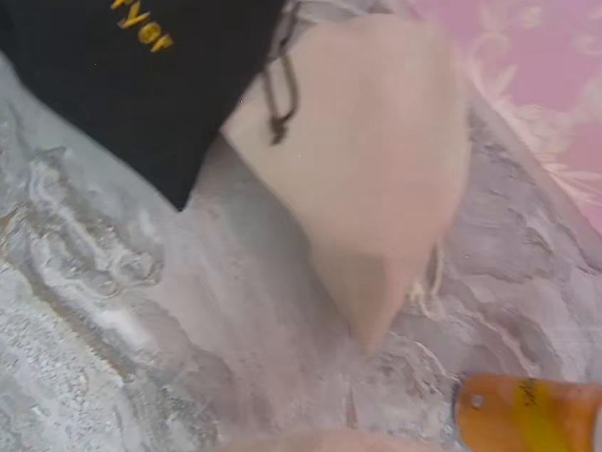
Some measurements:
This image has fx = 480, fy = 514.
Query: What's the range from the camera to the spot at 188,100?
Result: It's roughly 28.1 cm from the lens.
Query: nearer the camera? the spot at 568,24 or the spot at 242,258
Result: The nearer one is the spot at 242,258.
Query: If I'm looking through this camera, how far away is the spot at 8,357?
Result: The camera is 25.6 cm from the spot at 8,357.
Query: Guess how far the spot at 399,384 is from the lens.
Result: The camera is 39.8 cm from the spot at 399,384.
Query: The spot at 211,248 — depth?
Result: 33.3 cm or so.
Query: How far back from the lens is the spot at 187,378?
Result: Close to 30.9 cm.
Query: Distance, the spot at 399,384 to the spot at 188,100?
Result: I get 26.7 cm.
